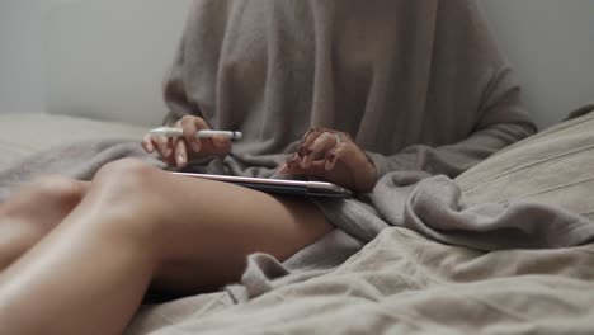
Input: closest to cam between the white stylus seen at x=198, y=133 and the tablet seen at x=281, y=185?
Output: The tablet
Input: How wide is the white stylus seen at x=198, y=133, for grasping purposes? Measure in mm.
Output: 8 mm
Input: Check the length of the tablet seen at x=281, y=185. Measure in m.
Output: 0.221 m
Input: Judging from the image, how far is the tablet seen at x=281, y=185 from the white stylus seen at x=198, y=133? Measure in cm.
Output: 25.4 cm
